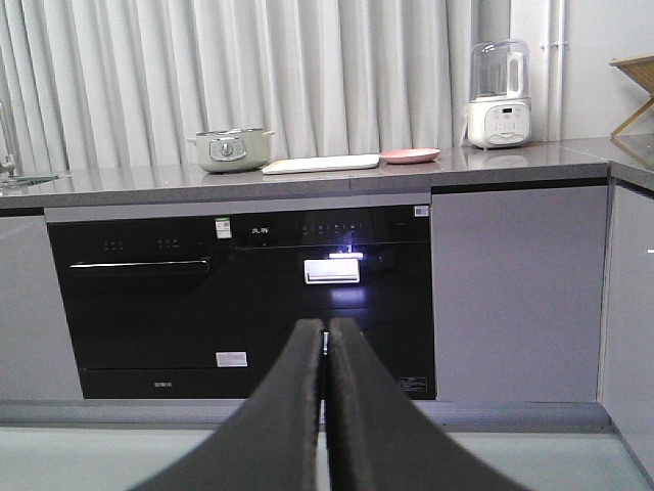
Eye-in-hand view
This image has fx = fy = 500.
[INFO] the surface at (x=115, y=61) z-depth (metres): 2.08
[INFO] depth of the surface at (x=401, y=60) (metres): 1.92
[INFO] 3D dist the surface at (x=115, y=61) to the surface at (x=401, y=60) (metres): 1.15
[INFO] the surface at (x=64, y=444) distance to camera (metres): 1.70
[INFO] d(the surface at (x=76, y=236), the surface at (x=244, y=435)) (metres): 1.71
